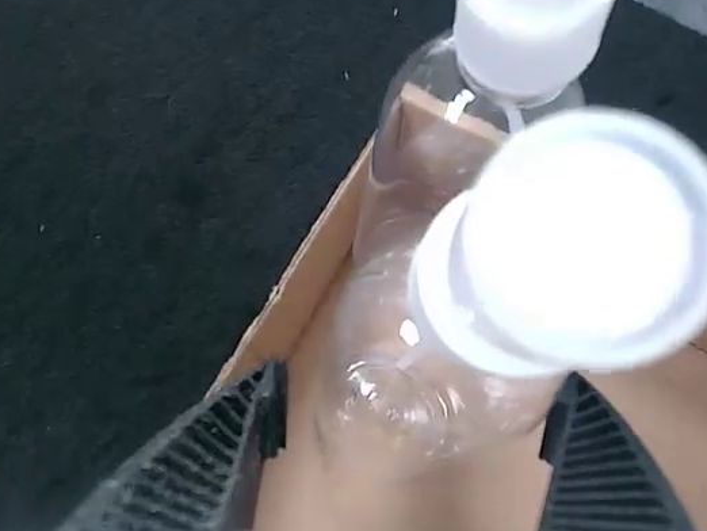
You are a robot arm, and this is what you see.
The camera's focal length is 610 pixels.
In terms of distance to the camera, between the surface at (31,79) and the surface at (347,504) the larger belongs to the surface at (31,79).
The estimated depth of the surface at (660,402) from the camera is 190 mm.
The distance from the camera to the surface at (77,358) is 182 mm.
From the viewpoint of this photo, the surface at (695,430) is 188 mm away.
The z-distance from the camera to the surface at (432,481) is 179 mm.
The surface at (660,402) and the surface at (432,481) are 75 mm apart.
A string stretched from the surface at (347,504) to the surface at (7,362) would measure 108 mm.
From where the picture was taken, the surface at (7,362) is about 180 mm away.
